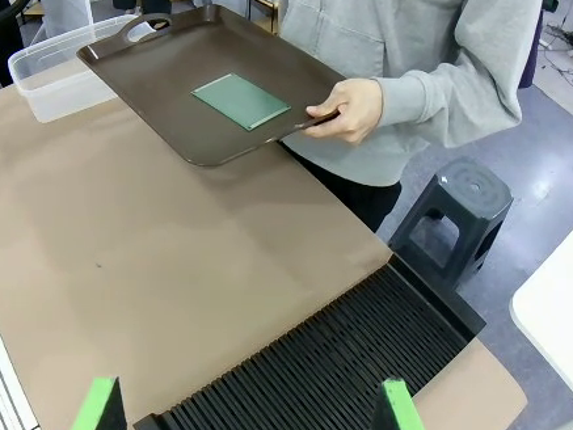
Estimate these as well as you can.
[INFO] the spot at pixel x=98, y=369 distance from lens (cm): 58.4
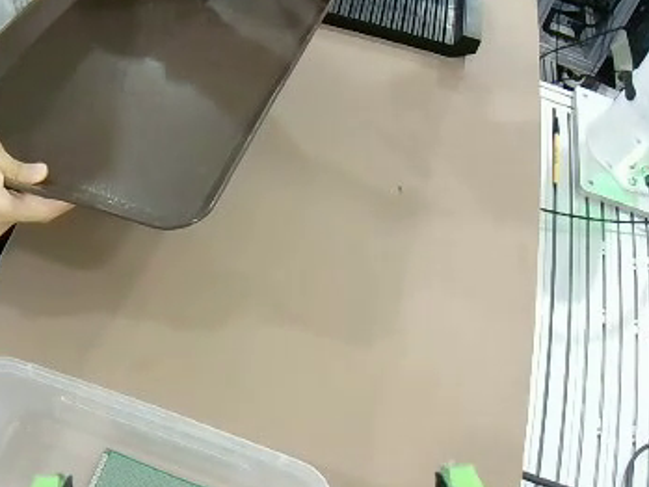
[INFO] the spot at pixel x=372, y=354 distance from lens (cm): 68.5
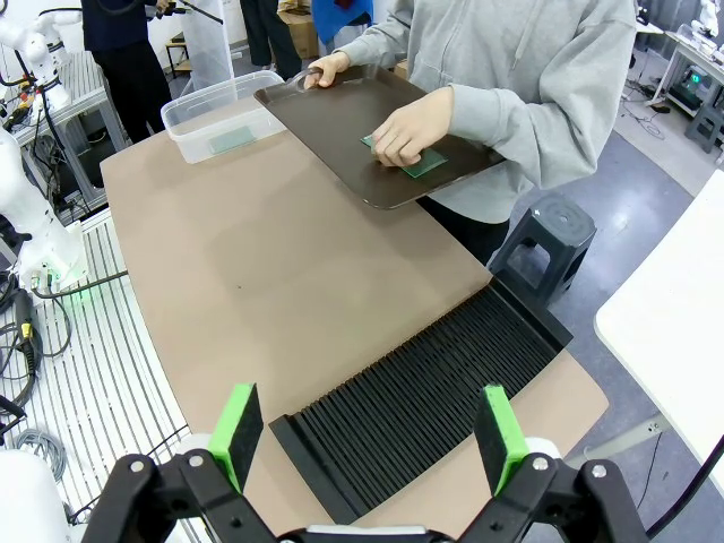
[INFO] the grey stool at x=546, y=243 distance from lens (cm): 146.8
